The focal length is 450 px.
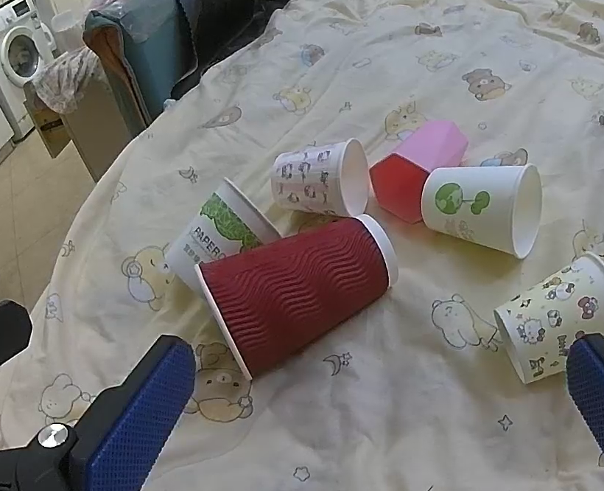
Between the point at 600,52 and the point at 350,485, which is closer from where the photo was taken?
the point at 350,485

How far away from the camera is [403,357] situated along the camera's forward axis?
0.296 meters

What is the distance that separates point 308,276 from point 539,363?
155 mm

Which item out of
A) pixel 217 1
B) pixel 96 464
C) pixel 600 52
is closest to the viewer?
pixel 96 464

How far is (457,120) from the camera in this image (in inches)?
18.54

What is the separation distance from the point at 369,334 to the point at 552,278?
133 millimetres

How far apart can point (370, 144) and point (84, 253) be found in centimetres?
32.0

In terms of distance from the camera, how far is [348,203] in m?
0.378

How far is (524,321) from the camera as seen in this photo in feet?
0.779

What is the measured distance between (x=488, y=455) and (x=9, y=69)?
2.929 meters

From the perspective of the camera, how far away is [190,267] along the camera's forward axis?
1.160ft

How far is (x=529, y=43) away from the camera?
0.582m

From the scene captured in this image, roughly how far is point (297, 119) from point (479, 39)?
33.6 cm

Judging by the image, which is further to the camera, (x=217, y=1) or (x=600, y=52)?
(x=217, y=1)

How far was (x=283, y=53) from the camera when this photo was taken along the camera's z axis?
63.9 cm

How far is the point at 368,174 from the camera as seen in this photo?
0.396 metres

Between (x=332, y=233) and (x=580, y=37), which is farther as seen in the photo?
(x=580, y=37)

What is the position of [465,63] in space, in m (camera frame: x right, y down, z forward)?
(0.221, -0.251, 0.561)

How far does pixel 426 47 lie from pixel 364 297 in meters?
0.486

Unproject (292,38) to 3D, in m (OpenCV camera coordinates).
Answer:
(-0.024, -0.334, 0.686)

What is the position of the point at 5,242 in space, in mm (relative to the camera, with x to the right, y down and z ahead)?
(-1212, 12, 1552)

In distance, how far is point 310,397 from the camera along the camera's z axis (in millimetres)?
293

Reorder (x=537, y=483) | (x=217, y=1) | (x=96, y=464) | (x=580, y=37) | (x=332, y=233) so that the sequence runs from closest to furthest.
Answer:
(x=96, y=464) → (x=537, y=483) → (x=332, y=233) → (x=580, y=37) → (x=217, y=1)
